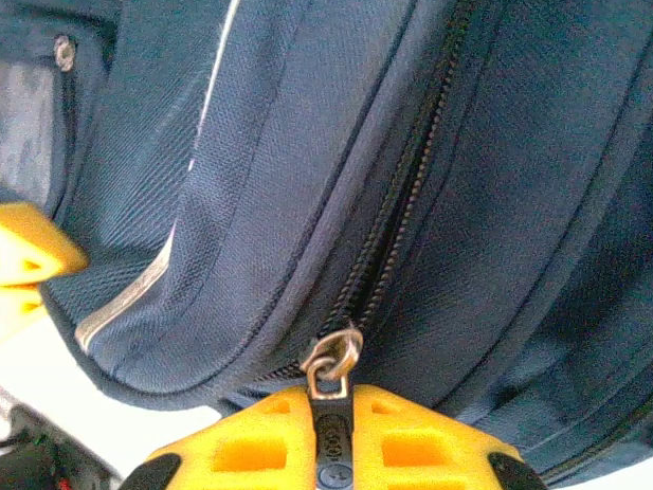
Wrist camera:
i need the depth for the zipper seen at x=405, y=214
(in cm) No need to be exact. Roughly 9 cm
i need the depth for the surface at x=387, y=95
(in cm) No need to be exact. Roughly 7 cm
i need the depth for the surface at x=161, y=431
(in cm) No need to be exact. Roughly 32 cm
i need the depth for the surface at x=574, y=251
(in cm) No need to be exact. Roughly 9 cm
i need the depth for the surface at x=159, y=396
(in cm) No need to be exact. Roughly 10 cm
